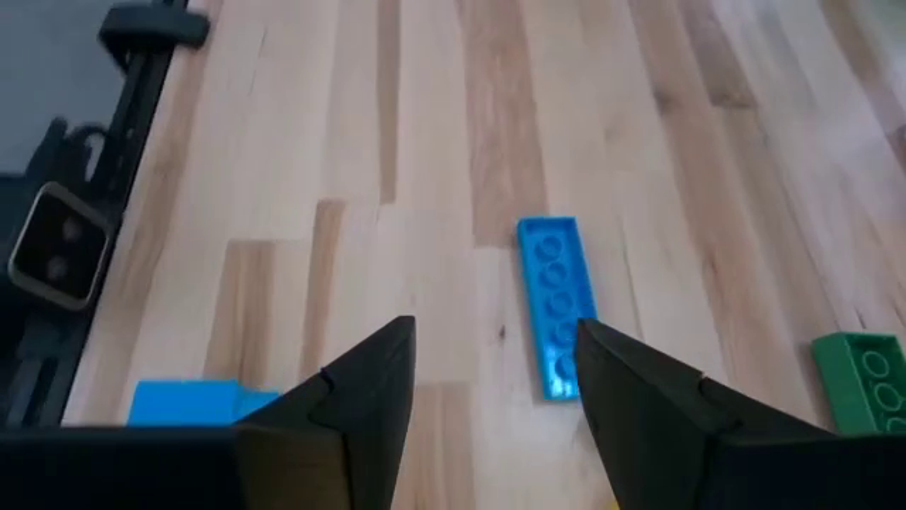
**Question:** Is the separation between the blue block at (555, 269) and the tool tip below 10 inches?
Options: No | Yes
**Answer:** Yes

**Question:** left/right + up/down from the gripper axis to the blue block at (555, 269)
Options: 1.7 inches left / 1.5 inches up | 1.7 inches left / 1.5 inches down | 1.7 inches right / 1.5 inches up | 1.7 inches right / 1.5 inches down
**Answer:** 1.7 inches right / 1.5 inches down

